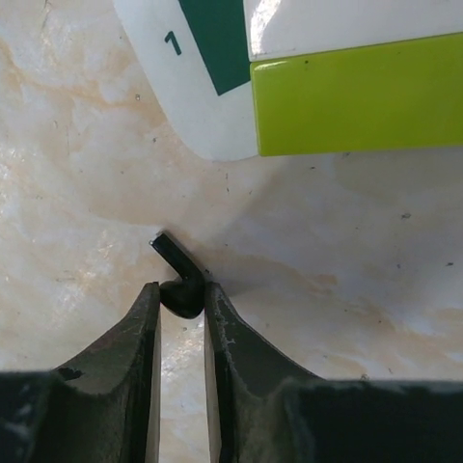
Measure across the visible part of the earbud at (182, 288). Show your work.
True span ~ 2.8 cm
Endpoints: (173, 241), (188, 318)
Span in pixels = sqrt((188 - 173)**2 + (318 - 241)**2) = 78 px
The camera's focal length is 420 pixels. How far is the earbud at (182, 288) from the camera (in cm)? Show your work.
Depth = focal length * true span / span in pixels = 420 * 2.8 / 78 = 15.1 cm
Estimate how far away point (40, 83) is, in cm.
13.7
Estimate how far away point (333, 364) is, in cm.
14.8
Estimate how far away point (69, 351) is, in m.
0.197
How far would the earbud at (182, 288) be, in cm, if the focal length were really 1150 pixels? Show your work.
Depth = focal length * true span / span in pixels = 1150 * 2.8 / 78 = 41.3 cm
